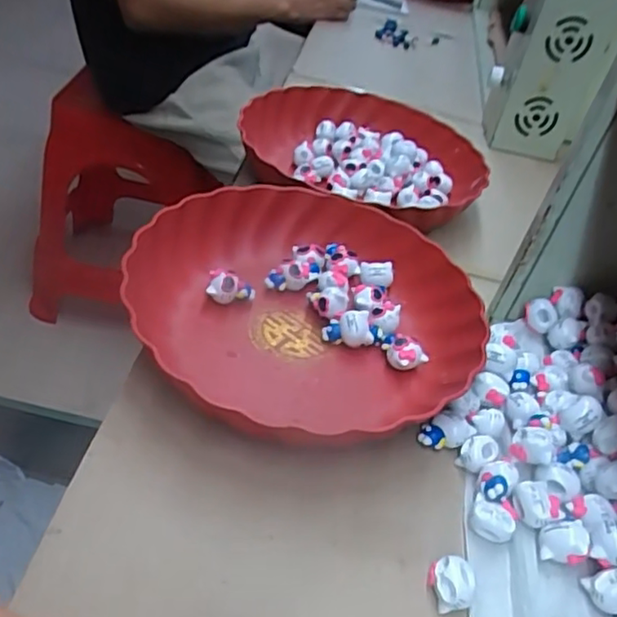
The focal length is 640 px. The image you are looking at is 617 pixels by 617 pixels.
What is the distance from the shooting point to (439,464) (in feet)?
1.330

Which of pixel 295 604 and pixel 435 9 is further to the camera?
pixel 435 9

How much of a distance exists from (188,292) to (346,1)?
796 mm

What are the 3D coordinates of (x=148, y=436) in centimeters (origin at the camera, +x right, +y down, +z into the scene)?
(-9.3, 7.4, 36.9)

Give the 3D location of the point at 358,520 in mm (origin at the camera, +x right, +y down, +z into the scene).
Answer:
(28, 119, 359)

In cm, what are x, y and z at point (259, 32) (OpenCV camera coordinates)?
(-8.6, -48.3, 111.4)

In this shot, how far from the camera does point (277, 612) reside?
1.024ft

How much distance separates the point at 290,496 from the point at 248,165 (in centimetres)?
35.8

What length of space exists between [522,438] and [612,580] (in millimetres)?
88

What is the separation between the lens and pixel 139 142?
1.144 metres

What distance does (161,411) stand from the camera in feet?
1.251

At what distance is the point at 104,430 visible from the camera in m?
0.363

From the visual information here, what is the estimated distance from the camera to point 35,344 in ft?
4.824

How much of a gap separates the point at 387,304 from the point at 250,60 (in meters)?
0.833

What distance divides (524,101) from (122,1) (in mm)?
623

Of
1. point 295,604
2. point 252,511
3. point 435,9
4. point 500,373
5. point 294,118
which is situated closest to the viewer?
point 295,604

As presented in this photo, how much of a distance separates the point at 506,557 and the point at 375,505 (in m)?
0.077

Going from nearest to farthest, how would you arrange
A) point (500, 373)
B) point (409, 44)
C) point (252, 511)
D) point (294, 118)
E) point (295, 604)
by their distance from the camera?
point (295, 604), point (252, 511), point (500, 373), point (294, 118), point (409, 44)

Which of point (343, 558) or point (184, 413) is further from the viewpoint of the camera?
point (184, 413)

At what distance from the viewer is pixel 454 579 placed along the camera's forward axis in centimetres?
32.4

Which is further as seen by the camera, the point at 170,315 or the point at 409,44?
the point at 409,44

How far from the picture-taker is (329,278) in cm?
48.4

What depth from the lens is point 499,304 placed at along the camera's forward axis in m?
0.495
